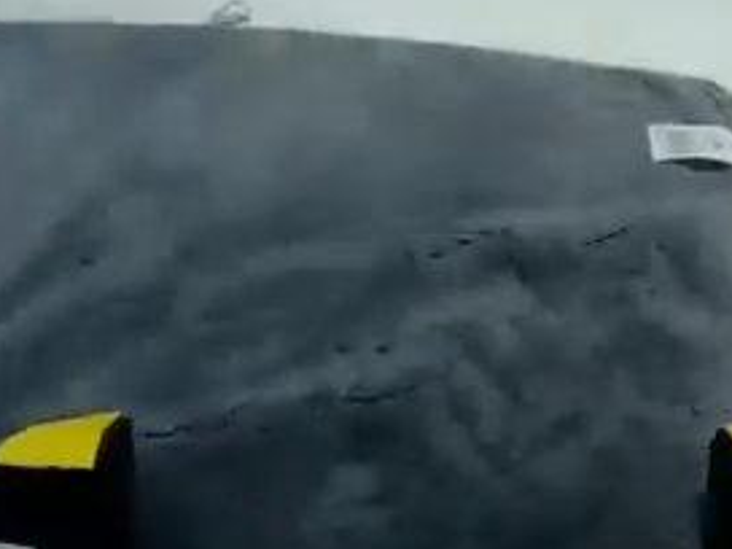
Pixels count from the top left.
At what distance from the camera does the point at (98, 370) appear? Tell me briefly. Close to 0.165 metres.
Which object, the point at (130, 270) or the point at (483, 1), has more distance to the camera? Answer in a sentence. The point at (483, 1) sits farther back.
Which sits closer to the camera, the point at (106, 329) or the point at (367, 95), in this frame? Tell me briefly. Closer: the point at (106, 329)
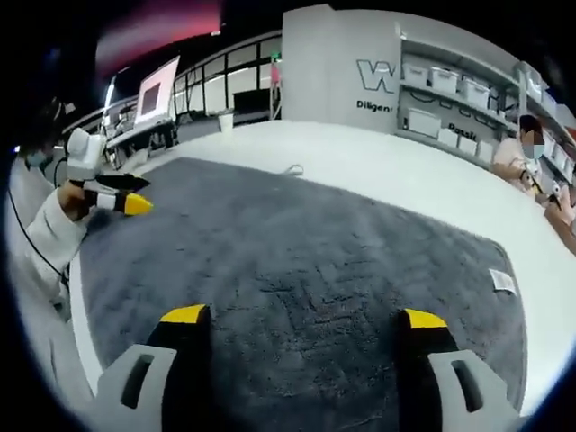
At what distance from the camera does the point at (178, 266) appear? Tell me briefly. Close to 0.140 metres.
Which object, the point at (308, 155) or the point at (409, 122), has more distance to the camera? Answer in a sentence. The point at (409, 122) sits farther back.
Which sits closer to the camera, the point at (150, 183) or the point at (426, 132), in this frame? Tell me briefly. Closer: the point at (150, 183)
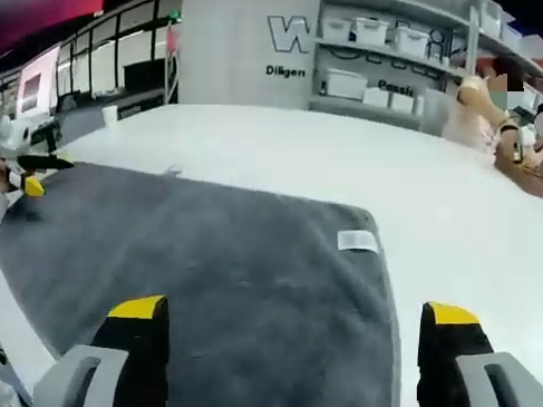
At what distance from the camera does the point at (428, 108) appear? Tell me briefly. Close to 1.132 metres.
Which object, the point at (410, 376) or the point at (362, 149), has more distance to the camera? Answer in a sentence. The point at (362, 149) sits farther back.
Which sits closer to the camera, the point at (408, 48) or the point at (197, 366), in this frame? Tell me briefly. Closer: the point at (197, 366)
